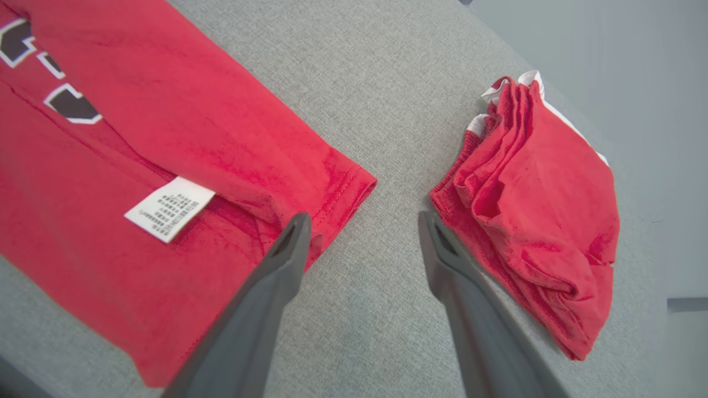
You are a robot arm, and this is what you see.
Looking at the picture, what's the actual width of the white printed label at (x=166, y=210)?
About 30 millimetres
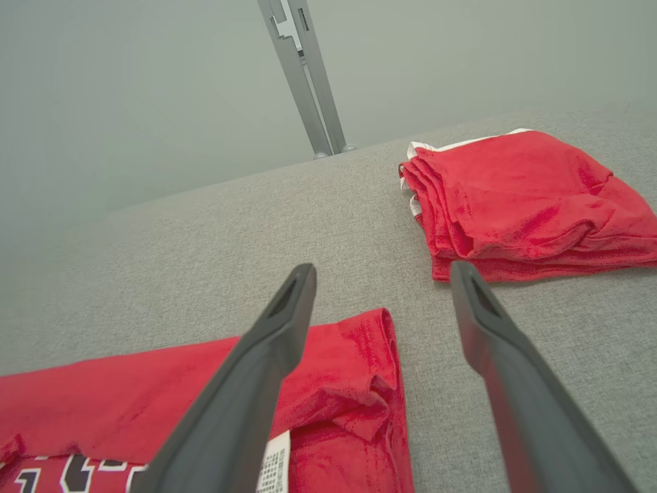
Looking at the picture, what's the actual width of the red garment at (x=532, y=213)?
About 153 millimetres
